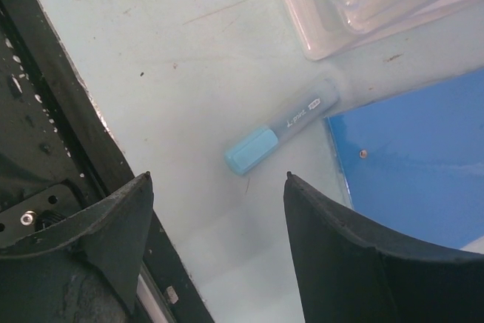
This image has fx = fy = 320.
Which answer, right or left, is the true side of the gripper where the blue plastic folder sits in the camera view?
Right.
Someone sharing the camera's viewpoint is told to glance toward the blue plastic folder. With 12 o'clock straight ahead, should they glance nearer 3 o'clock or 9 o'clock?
3 o'clock.
